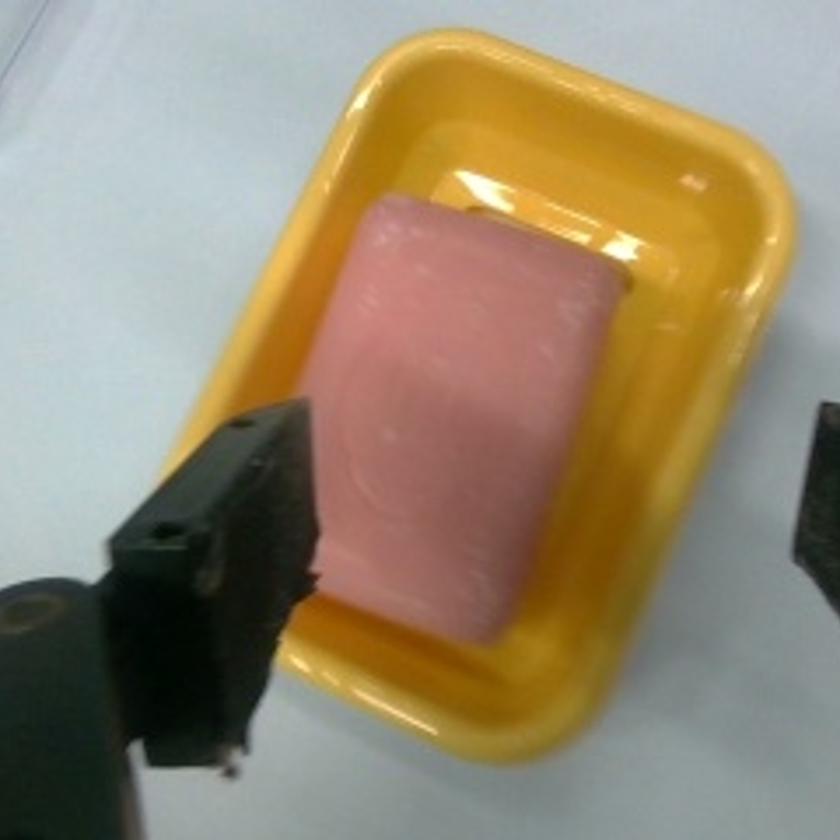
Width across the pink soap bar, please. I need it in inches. about 2.0 inches
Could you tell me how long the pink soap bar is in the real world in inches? about 2.9 inches
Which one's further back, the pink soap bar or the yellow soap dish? the yellow soap dish
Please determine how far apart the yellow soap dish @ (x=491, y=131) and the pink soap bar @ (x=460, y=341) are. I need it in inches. about 2.2 inches
